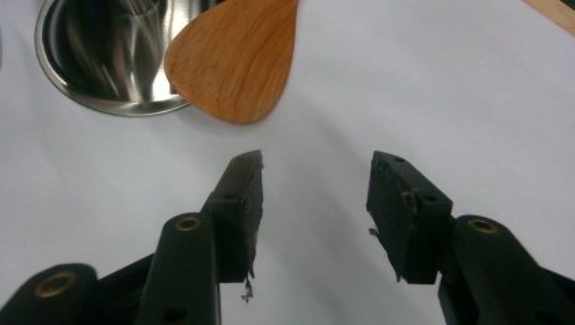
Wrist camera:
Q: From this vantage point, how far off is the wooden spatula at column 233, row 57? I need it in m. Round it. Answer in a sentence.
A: The camera is separated from the wooden spatula at column 233, row 57 by 0.20m.
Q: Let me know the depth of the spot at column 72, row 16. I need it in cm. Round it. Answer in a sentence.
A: From the viewpoint of this photo, the spot at column 72, row 16 is 21cm away.
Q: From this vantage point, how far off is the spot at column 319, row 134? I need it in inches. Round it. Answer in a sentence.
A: In camera coordinates, the spot at column 319, row 134 has a depth of 8in.
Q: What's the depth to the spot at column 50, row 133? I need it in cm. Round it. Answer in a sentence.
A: The range from the camera to the spot at column 50, row 133 is 19cm.
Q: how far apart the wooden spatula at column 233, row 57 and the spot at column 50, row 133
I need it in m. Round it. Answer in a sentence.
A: From the wooden spatula at column 233, row 57 to the spot at column 50, row 133 it is 0.13m.
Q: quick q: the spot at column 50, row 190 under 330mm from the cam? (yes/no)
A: yes
